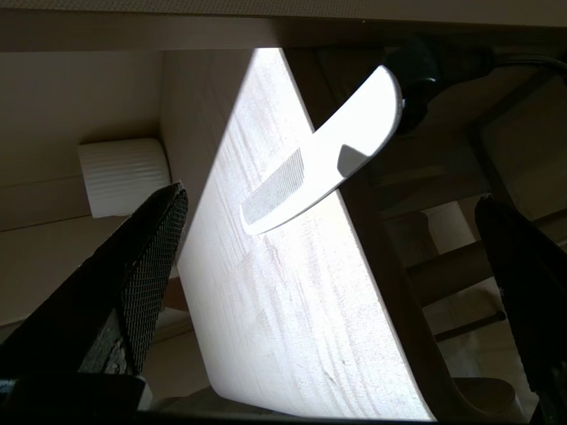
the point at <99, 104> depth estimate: 42.4 centimeters.
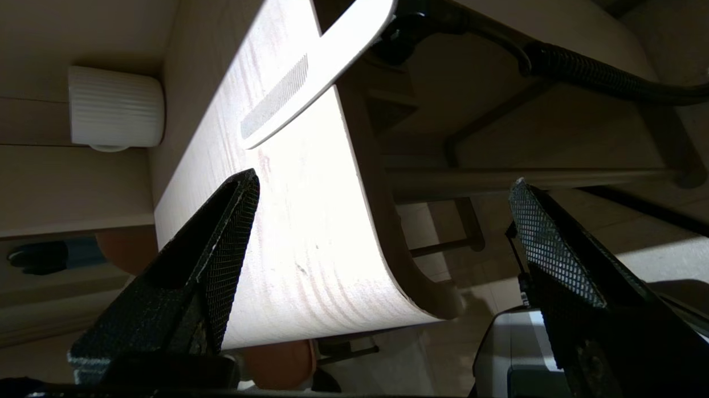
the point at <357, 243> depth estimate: 17.7 centimeters.
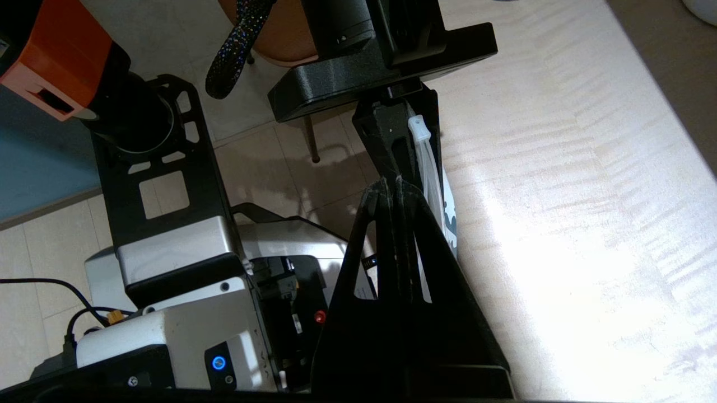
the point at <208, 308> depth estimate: 32.0 centimeters.
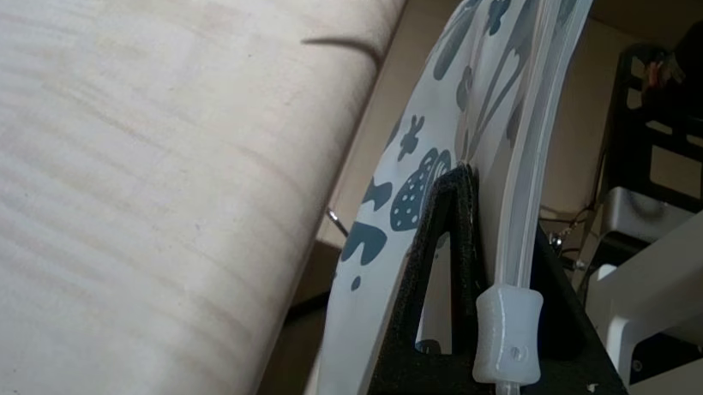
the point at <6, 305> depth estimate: 22.2 centimeters.
